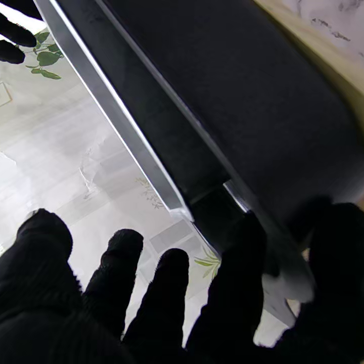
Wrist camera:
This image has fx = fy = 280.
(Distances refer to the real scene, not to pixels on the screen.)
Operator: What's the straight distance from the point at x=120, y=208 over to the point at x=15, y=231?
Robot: 24.7 cm
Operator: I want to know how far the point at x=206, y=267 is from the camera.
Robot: 57.5 cm
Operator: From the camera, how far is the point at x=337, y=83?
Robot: 10.9 cm
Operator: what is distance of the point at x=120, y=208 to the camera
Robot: 60.5 cm
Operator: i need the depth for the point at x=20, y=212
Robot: 59.1 cm
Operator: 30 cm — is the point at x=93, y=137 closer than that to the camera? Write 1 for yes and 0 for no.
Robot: 0
